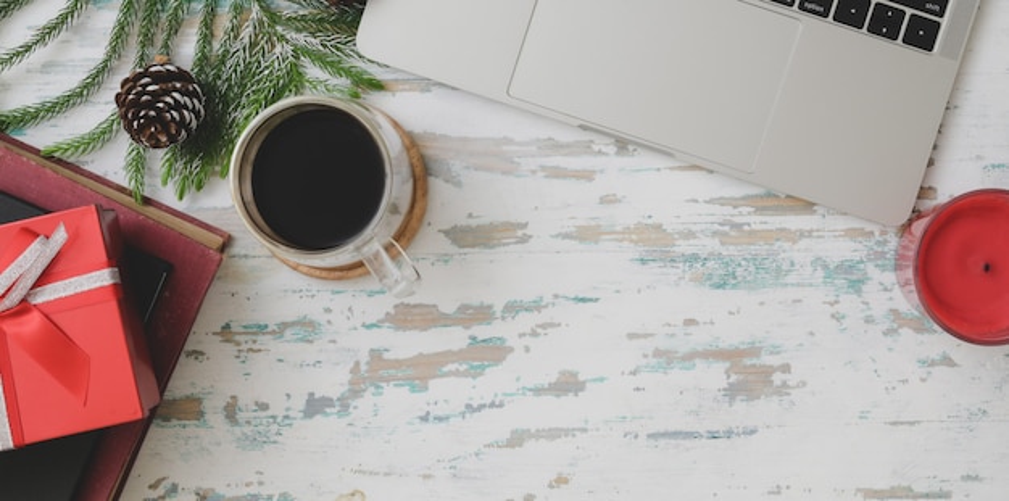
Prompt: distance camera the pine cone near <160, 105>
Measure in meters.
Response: 0.692 m

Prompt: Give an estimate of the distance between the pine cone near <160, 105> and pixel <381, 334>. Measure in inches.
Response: 6.6 in

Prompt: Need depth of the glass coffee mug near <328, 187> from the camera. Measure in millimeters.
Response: 674 mm

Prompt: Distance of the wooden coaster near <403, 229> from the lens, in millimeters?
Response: 714 mm

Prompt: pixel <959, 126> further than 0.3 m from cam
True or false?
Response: True

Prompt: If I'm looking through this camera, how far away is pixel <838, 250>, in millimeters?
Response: 716 mm

